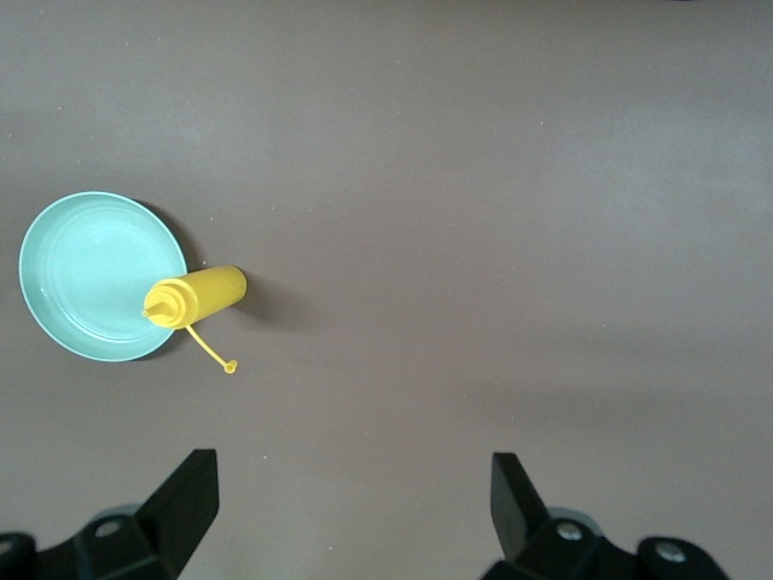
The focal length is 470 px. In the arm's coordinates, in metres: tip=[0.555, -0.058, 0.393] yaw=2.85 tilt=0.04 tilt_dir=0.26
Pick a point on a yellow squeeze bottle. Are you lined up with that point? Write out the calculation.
Yellow squeeze bottle: pixel (178, 302)
Where the gripper would land: (389, 296)
Error right in the image ~ -0.176 m
Error up in the image ~ 0.020 m
Image right, in the arm's axes = (cos(yaw), sin(yaw)) = (cos(2.85), sin(2.85)) = (-0.958, 0.287)
Image up, in the arm's axes = (-sin(yaw), cos(yaw)) = (-0.287, -0.958)
Move = error right * image right + error up * image up = -0.176 * (-0.958, 0.287) + 0.020 * (-0.287, -0.958) = (0.163, -0.070) m
Target = tip + move = (0.555, -0.058) + (0.163, -0.070) = (0.718, -0.128) m
Length of the move = sqrt(0.163**2 + (-0.070)**2) = 0.177 m
Lined up (within 0.02 m)? 0.177 >= 0.02, so no
